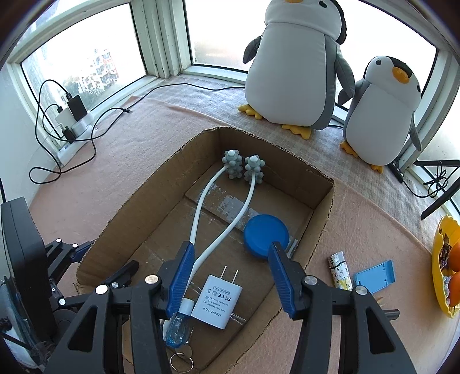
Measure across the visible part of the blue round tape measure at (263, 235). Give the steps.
Real span ≈ 4.8 cm
Opposite edges: (245, 246), (284, 224)
Apparent span = √((284 - 245)² + (246 - 224)²) = 45 px
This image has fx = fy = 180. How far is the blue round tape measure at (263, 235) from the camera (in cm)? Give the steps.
Depth = focal length × real span / apparent span = 180 × 4.8 / 45 = 19.2 cm
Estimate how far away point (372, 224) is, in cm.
20.3
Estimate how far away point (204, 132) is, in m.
0.209
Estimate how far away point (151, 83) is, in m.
0.443
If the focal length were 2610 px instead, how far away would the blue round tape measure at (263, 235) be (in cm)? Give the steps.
Depth = focal length × real span / apparent span = 2610 × 4.8 / 45 = 278.4 cm
